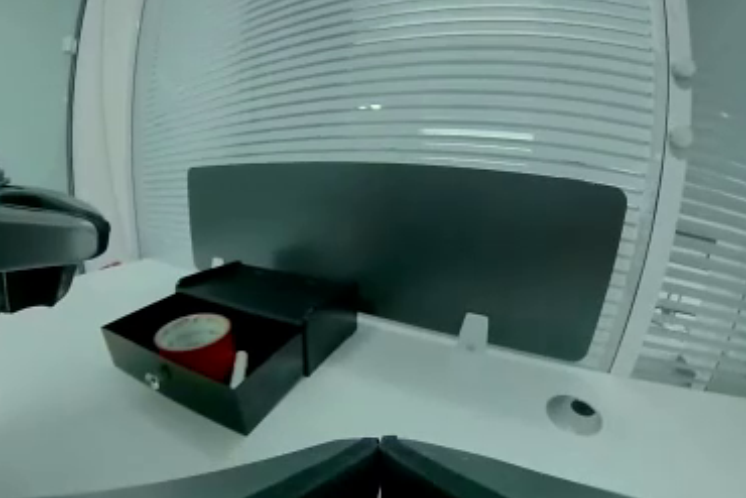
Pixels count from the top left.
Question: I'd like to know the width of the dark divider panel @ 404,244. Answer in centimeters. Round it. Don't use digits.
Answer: Twenty-three centimetres

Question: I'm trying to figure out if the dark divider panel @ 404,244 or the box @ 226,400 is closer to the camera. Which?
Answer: The box

